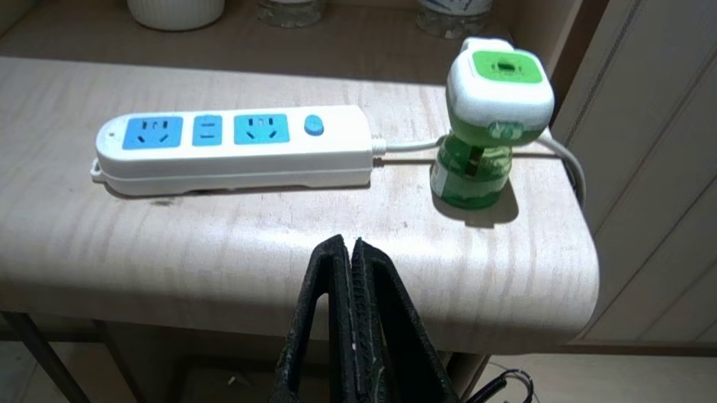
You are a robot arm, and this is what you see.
How far should the jaws open to grab the power strip @ column 171, row 153?
Answer: Approx. 5.4 cm
The power strip @ column 171, row 153 — how long is it?
Answer: Approx. 16.7 cm
